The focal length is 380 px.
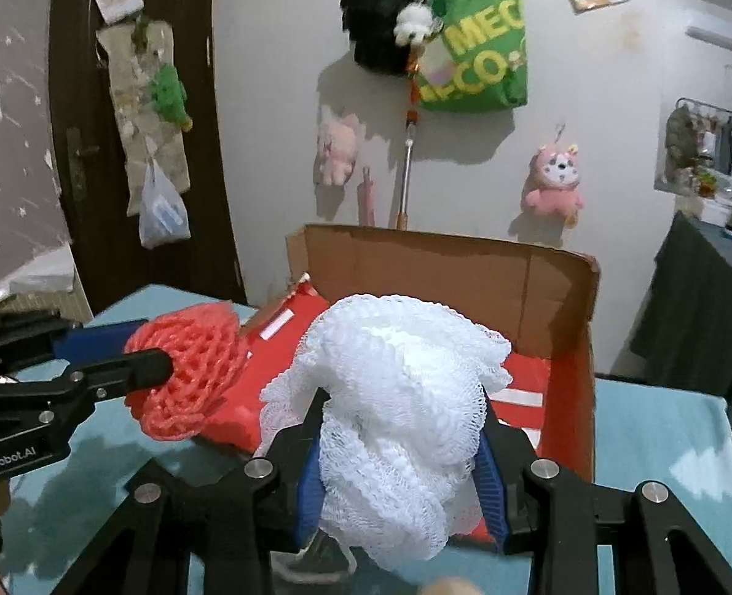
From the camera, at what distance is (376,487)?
88mm

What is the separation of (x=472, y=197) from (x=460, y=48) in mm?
511

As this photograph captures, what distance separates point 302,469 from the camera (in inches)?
3.14

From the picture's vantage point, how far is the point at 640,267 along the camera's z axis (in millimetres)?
1021

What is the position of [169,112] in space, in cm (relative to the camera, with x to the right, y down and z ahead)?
(-76.5, -70.1, 119.0)

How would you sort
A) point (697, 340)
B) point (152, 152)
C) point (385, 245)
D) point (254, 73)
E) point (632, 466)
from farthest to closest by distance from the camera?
1. point (254, 73)
2. point (152, 152)
3. point (697, 340)
4. point (385, 245)
5. point (632, 466)

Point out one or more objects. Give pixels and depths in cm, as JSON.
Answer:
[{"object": "white puff", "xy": [401, 429], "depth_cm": 9.2}, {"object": "open box", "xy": [574, 398], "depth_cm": 31.4}]

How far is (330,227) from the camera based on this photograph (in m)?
0.460

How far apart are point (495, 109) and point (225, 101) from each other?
3.882ft

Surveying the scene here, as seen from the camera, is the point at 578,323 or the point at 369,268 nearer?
the point at 578,323

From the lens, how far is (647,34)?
67.8 centimetres

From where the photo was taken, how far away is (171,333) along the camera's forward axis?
17.8 centimetres

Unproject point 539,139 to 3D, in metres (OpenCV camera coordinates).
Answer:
(0.525, -0.490, 1.011)

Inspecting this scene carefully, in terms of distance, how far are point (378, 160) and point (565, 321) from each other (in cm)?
106.0

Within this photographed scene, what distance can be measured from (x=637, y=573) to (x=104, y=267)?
1.517 metres

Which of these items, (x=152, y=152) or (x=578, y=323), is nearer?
(x=578, y=323)

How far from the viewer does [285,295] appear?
0.462 meters

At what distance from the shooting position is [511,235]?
3.933 feet
